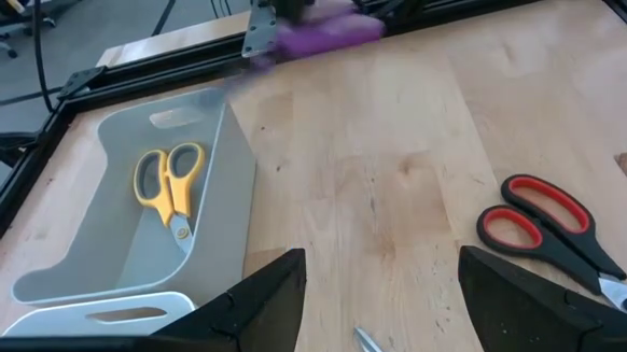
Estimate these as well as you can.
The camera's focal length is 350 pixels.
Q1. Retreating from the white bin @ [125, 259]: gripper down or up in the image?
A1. up

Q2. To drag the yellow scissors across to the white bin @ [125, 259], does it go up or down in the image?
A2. down

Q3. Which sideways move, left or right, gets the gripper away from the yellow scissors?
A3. right

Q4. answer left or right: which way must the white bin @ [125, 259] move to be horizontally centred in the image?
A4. right

